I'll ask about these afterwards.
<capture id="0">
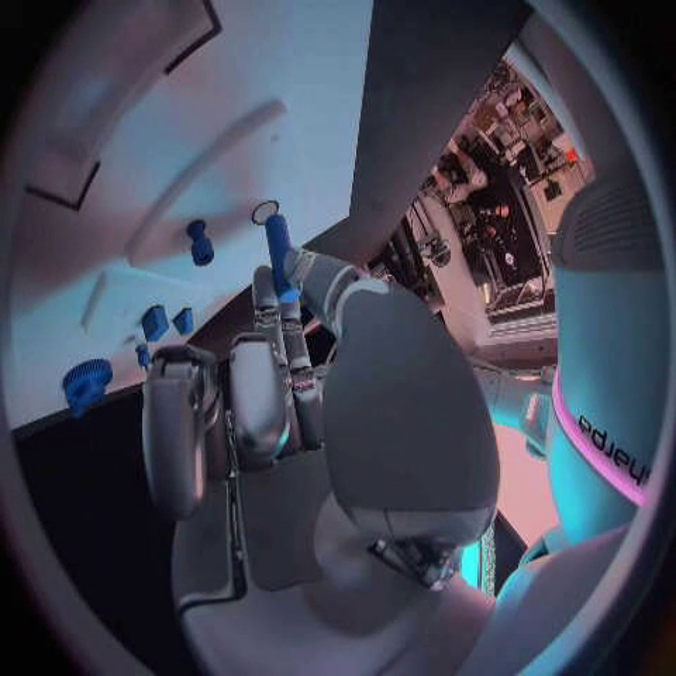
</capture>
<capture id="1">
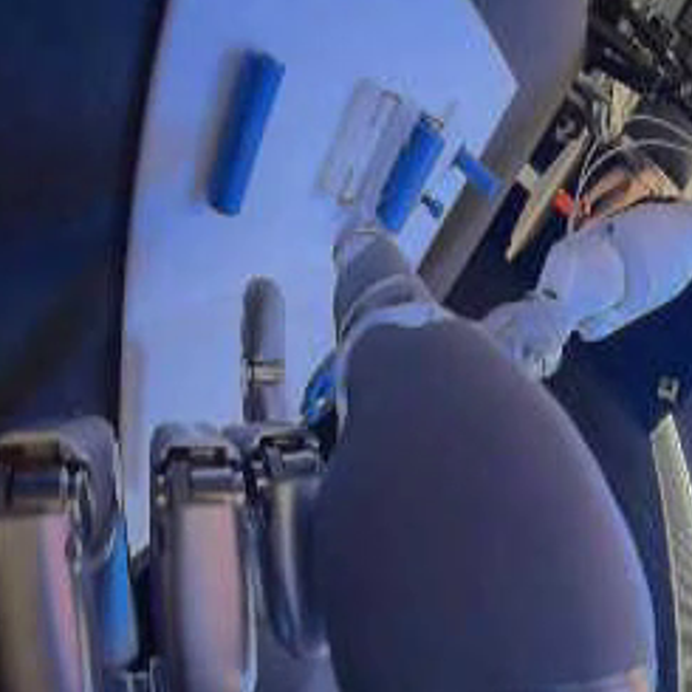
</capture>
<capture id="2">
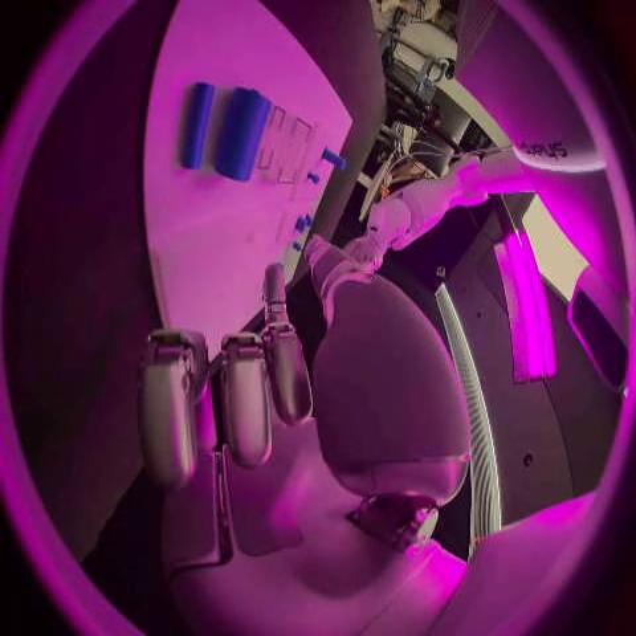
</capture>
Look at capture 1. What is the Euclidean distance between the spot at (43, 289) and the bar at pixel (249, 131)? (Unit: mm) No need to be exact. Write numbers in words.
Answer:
Eighty-nine millimetres
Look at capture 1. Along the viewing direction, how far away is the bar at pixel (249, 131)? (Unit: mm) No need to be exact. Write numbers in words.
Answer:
One hundred twenty-nine millimetres
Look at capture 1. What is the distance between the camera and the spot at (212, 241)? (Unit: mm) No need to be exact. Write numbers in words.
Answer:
One hundred seventy millimetres
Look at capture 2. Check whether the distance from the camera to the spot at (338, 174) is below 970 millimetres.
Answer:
Yes
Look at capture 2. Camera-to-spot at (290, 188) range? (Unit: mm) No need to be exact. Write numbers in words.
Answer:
Two hundred fifty-nine millimetres
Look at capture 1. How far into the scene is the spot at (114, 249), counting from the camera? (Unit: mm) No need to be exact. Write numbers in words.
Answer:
One hundred thirty-one millimetres
